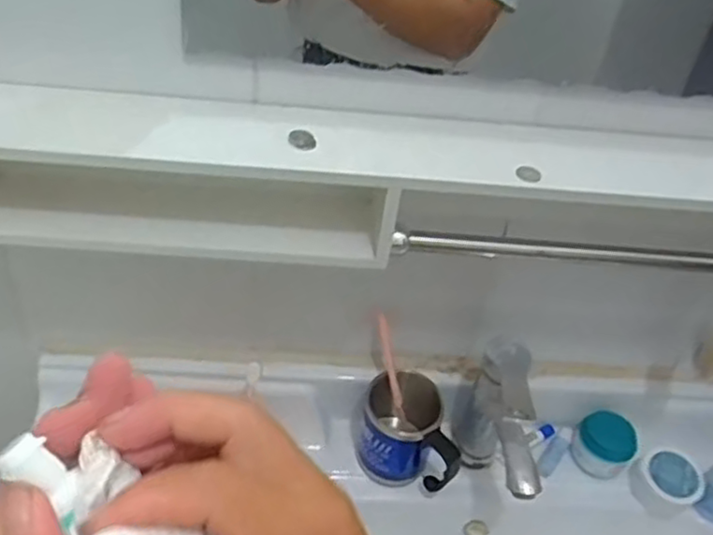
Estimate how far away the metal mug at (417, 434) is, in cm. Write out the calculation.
Opposite edges: (403, 370), (403, 485)
Real size ≈ 12.8 cm
Size in pixels = 485 - 370 = 115 px
Focal length ≈ 690 px
Distance from the camera = focal length × real size / size in pixels = 690 × 12.8 / 115 = 76.8 cm
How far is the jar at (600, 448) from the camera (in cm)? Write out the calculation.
Opposite edges: (604, 410), (604, 479)
Real size ≈ 8.0 cm
Size in pixels = 479 - 410 = 69 px
Distance from the camera = focal length × real size / size in pixels = 690 × 8.0 / 69 = 80.0 cm
